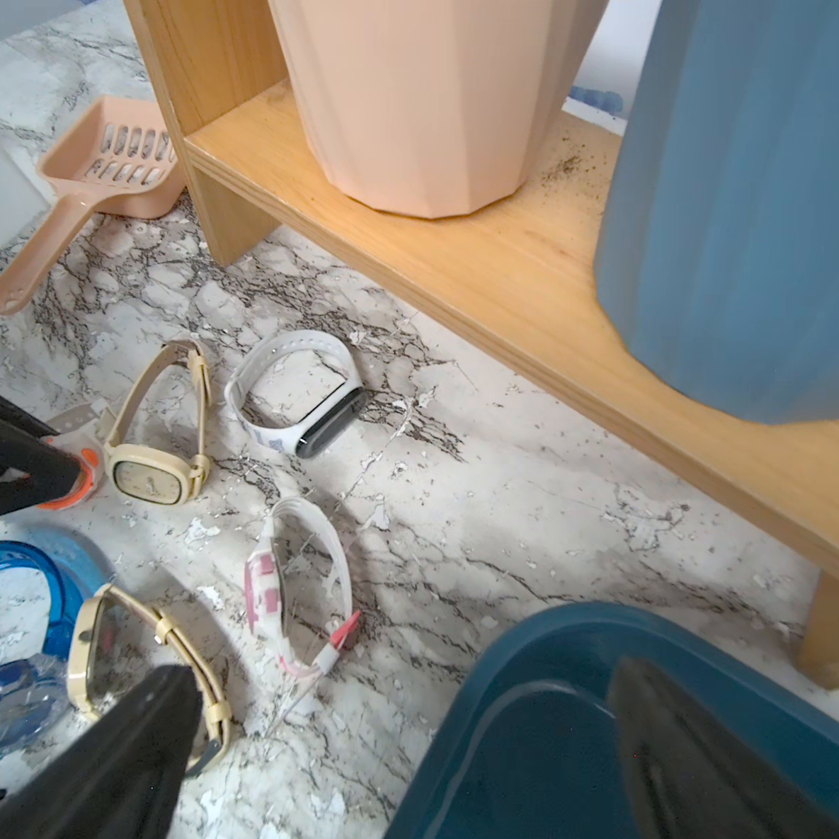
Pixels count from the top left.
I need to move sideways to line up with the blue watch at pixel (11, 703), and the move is 12.6 cm left.
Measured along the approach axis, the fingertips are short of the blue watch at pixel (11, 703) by 3.8 cm.
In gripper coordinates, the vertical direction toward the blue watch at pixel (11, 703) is down.
